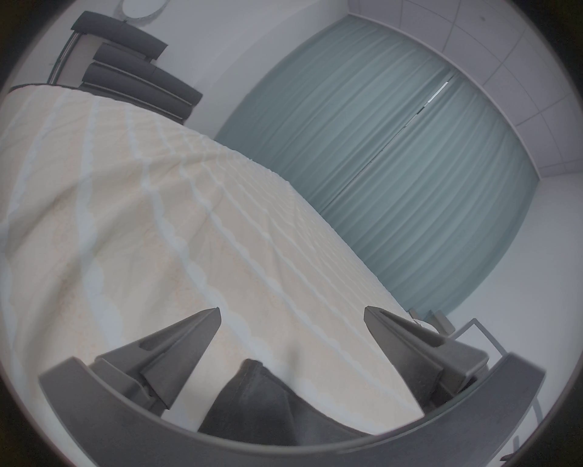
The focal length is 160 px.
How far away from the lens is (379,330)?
0.070 metres

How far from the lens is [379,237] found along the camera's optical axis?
1266 millimetres

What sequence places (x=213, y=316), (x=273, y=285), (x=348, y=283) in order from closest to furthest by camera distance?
(x=213, y=316) < (x=273, y=285) < (x=348, y=283)

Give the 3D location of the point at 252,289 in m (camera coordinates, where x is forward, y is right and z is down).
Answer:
(0.153, -0.039, 0.058)

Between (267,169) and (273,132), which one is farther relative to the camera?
(273,132)

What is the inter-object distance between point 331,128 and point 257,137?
79.3cm

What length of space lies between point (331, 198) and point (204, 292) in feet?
4.517

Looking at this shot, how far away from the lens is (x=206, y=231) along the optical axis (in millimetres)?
162

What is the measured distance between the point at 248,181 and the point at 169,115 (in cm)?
165.4

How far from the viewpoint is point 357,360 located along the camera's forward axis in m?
0.176

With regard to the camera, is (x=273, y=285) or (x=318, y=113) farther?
(x=318, y=113)

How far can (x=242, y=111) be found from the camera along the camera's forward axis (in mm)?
1570

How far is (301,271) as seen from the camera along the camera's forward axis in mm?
259

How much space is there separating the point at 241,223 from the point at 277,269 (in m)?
0.088

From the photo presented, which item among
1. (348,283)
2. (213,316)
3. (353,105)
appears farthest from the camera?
(353,105)

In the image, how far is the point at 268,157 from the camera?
5.011 feet

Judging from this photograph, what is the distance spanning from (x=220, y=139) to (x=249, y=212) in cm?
200.5

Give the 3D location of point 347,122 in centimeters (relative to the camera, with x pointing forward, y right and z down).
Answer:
(123.1, 53.0, -102.0)

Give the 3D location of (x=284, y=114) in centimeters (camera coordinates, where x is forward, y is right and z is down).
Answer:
(141.6, -6.4, -124.4)

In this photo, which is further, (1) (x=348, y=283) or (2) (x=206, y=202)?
(1) (x=348, y=283)

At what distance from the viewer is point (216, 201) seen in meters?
0.222

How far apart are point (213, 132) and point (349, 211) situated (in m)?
1.886

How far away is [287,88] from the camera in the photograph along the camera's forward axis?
4.467 feet
